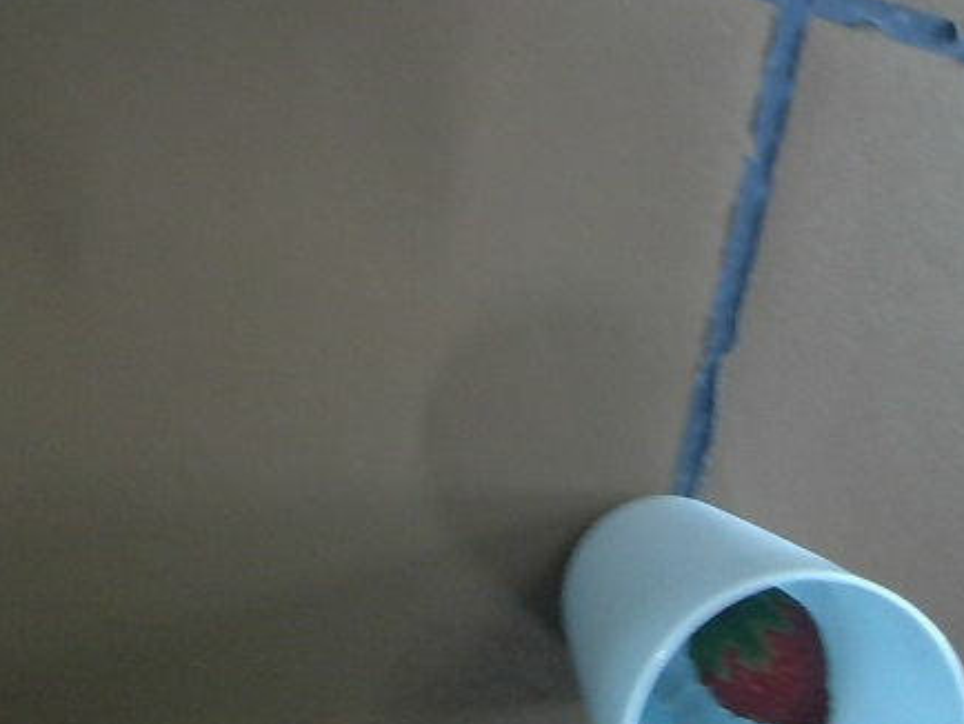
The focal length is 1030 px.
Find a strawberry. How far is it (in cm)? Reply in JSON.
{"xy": [760, 658], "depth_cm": 25.6}
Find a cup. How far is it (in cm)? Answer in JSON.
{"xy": [627, 618], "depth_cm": 21.6}
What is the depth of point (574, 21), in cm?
27.5
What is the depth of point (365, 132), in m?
0.268
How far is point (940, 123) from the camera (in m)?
0.293
